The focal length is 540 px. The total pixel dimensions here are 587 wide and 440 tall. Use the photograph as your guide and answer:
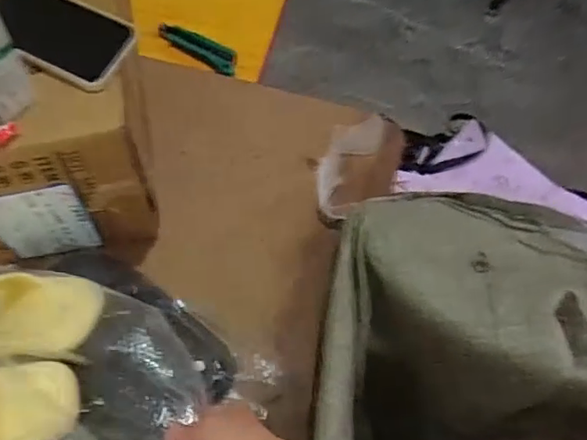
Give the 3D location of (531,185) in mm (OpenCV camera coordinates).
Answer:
(359, -44, 915)

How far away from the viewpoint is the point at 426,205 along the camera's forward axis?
706 millimetres

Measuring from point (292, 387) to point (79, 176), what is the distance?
33.6 centimetres

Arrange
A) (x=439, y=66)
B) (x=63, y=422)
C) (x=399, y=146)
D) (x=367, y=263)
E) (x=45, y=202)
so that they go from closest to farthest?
1. (x=63, y=422)
2. (x=45, y=202)
3. (x=367, y=263)
4. (x=399, y=146)
5. (x=439, y=66)

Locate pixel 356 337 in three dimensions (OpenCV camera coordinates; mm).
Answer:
(73, 145, 659)

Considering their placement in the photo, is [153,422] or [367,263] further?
[367,263]

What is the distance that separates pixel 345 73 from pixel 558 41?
0.582 meters

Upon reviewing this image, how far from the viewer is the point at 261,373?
61.6 centimetres

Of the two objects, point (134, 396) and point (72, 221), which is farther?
point (72, 221)

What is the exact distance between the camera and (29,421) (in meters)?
0.473

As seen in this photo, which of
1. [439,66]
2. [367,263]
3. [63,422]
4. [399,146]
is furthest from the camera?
[439,66]

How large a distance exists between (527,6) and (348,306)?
1455 millimetres

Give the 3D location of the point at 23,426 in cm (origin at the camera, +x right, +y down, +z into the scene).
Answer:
(-26.4, 20.1, 47.3)

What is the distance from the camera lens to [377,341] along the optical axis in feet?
2.308

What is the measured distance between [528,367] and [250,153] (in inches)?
17.22

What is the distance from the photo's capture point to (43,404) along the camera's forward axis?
0.472m

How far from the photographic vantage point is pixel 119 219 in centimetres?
63.1

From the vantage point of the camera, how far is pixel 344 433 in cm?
57.5

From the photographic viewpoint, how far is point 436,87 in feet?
5.316

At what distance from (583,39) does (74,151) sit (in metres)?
1.606

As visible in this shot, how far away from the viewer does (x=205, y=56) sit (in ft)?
2.712

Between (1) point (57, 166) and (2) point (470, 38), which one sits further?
(2) point (470, 38)

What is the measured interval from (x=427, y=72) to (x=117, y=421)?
1.389m
